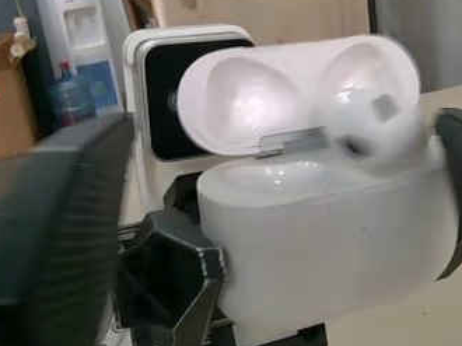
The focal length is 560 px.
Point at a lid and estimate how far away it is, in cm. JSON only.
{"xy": [364, 69], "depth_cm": 11.8}
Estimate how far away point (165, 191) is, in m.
0.200
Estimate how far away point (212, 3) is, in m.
1.048
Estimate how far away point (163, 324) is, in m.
0.135
